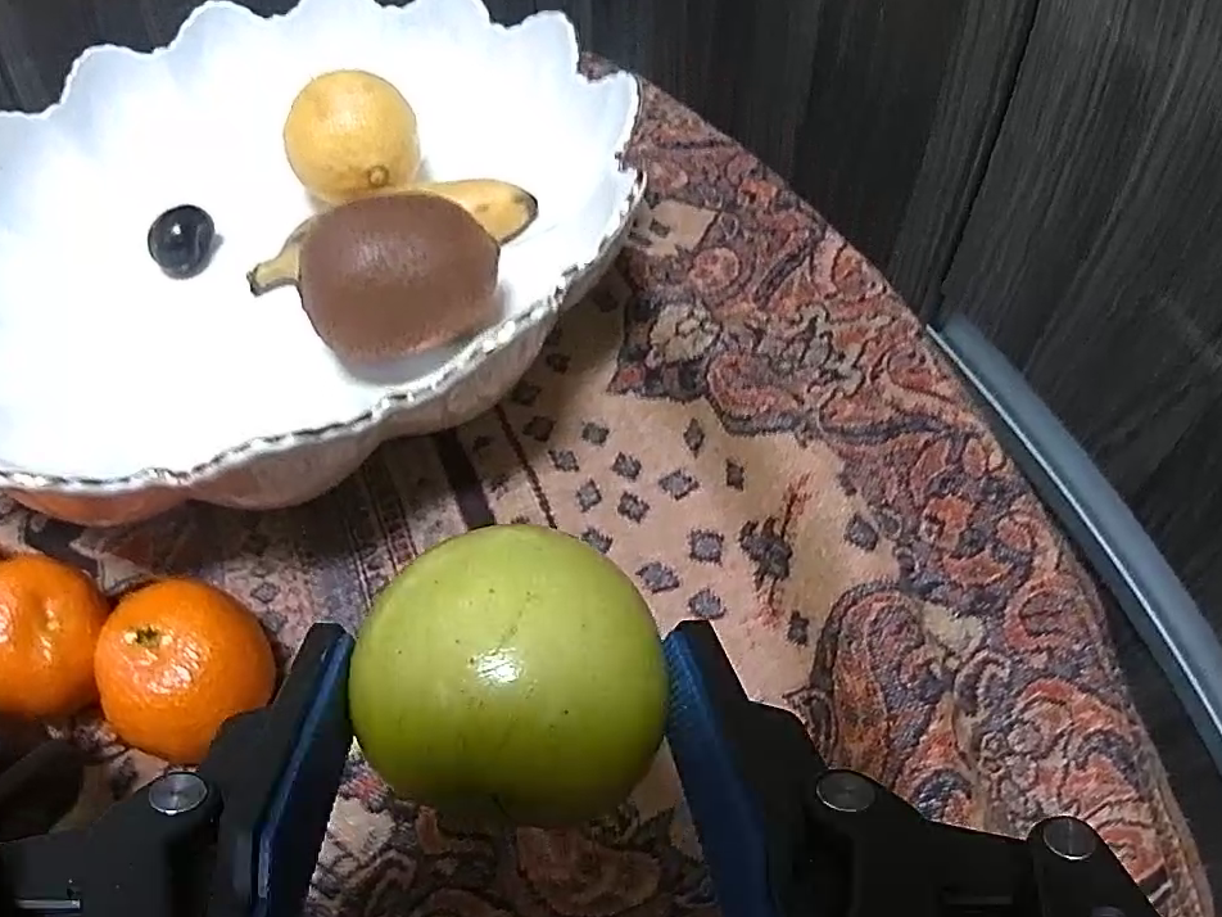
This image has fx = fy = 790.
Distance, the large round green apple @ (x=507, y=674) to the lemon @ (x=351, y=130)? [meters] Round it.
0.23 m
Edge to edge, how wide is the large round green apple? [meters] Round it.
0.04 m
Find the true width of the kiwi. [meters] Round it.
0.06 m
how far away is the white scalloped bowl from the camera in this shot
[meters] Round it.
0.26 m
